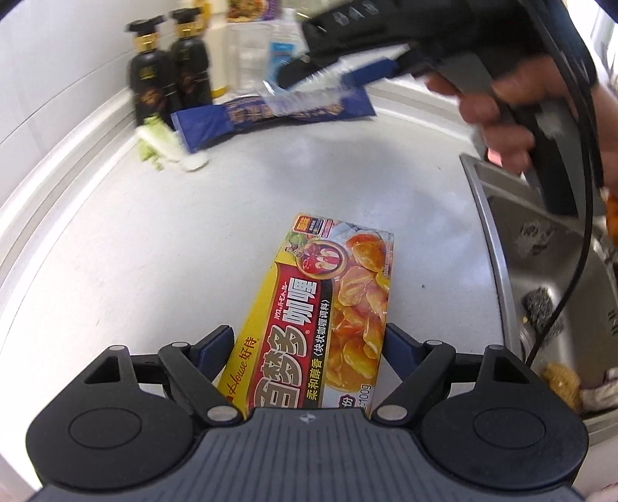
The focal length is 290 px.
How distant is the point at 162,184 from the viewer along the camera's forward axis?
0.243m

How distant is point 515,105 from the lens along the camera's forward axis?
0.113 meters

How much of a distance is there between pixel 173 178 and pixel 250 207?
91 mm

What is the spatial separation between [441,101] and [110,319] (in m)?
0.495

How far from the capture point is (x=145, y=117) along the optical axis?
26.3cm

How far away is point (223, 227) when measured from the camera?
8.65 inches

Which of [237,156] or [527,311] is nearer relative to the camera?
[237,156]

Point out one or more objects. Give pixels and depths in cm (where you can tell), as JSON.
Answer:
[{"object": "white counter", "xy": [155, 251], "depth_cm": 19.9}, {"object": "steel sink", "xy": [549, 270], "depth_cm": 39.0}, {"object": "yellow curry box", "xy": [328, 297]}]

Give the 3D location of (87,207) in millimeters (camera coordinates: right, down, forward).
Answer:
(-222, -54, 217)

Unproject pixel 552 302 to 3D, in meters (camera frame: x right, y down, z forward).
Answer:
(0.443, 0.073, 0.377)

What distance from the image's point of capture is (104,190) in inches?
9.14

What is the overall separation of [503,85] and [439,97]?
0.312 metres

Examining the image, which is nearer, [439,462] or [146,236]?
[439,462]

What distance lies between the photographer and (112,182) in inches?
9.42

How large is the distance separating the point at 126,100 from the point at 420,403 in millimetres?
388

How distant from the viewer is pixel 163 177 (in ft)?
0.816

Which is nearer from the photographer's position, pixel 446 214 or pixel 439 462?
pixel 439 462

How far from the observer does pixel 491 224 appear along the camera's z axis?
25.5 centimetres
